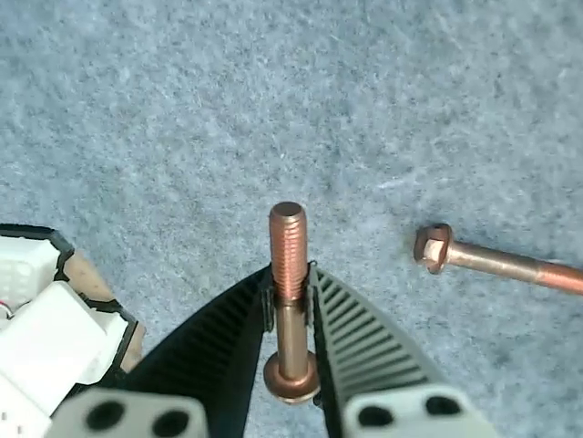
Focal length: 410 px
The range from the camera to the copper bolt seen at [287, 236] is 11.0 centimetres.
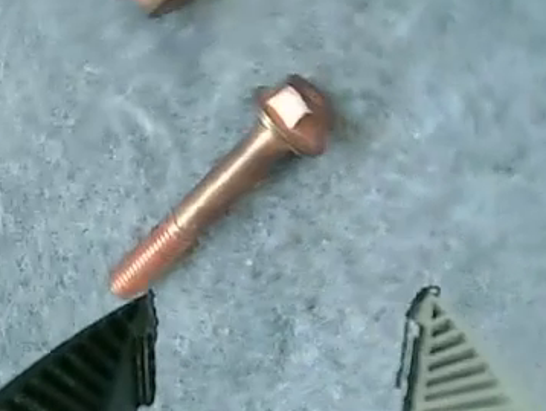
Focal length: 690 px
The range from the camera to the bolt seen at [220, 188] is 16.9 centimetres.
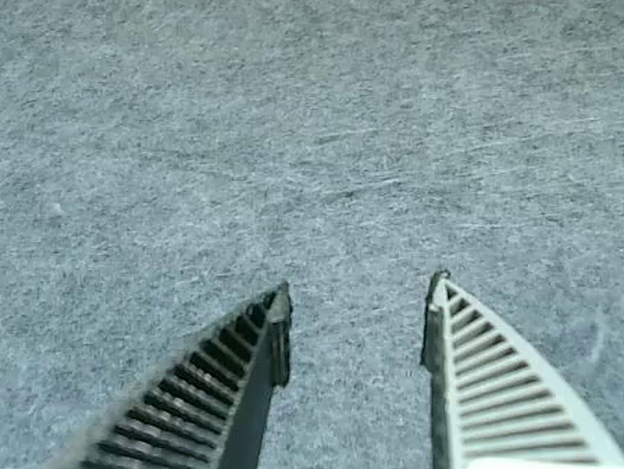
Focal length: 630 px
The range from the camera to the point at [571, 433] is 9.0 centimetres.
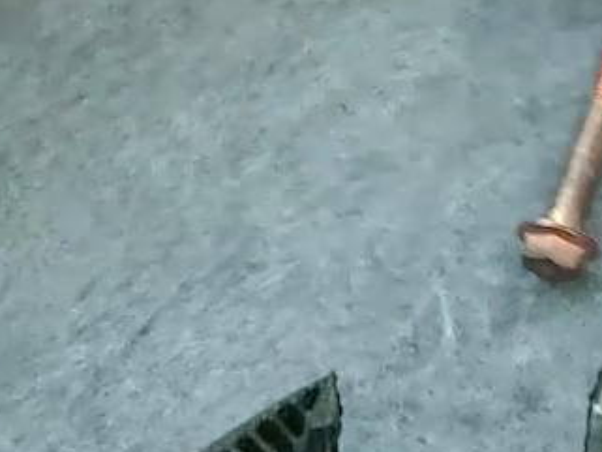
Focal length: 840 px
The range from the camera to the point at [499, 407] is 20.6 centimetres.
